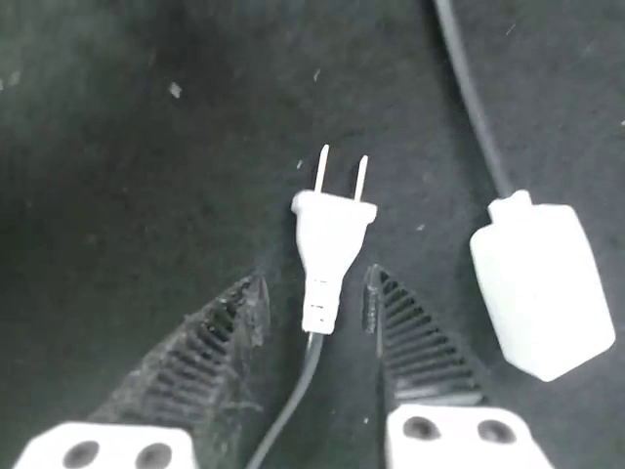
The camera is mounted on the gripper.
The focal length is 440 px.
Operator: For this image, determine the depth of the spot at pixel (479,320).
Robot: Somewhere near 15.4 cm.
Operator: If I'm looking through this camera, how far away is the white two-prong plug at (331,230)?
Robot: Approximately 12.1 cm.
Operator: Q: distance between the white two-prong plug at (331,230) and the white outlet socket at (542,287)?
Robot: They're about 6.8 cm apart.
Operator: In this image, is the spot at pixel (296,361) over 6 cm away from the camera? Reply YES or NO.
Robot: YES
Operator: Compute the depth of the white outlet socket at (542,287) in camera coordinates.
Robot: It's roughly 13.5 cm from the lens.
Operator: Depth reading at the spot at pixel (296,388)?
Robot: Roughly 14.2 cm.
